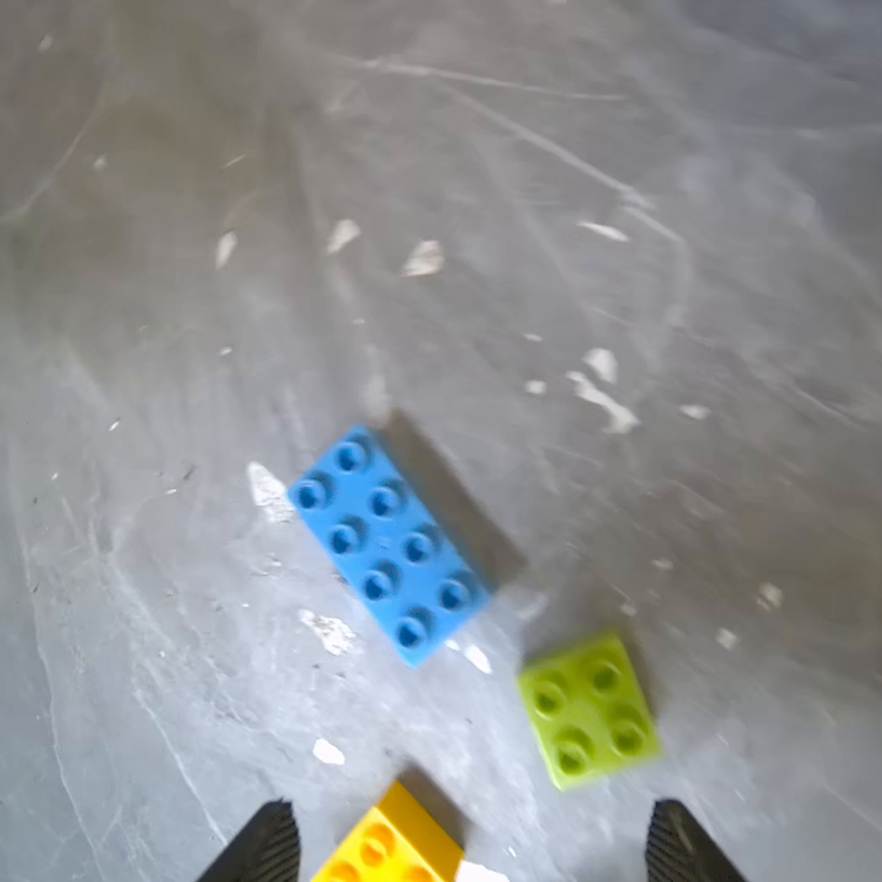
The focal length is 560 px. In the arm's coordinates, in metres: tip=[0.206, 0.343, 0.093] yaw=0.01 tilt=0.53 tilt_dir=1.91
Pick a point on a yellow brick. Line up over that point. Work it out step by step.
Yellow brick: at (387, 874)
Spot straight below the gripper: (518, 686)
Offset right in the image ≈ -0.037 m
Offset up in the image ≈ -0.049 m
Image right, in the arm's axes = (cos(yaw), sin(yaw)) = (cos(0.01), sin(0.01)) = (1.000, 0.010)
Image up, in the arm's axes = (-sin(yaw), cos(yaw)) = (-0.010, 1.000)
Move = offset right × image right + offset up × image up = -0.037 × (1.000, 0.010) + (-0.049) × (-0.010, 1.000) = (-0.037, -0.049) m
Target = tip + move = (0.206, 0.343) + (-0.037, -0.049) = (0.169, 0.294) m
Length of the move = √((-0.037)² + (-0.049)²) = 0.061 m
Already lined up (within 0.02 m)? 0.061 ≥ 0.02, so no
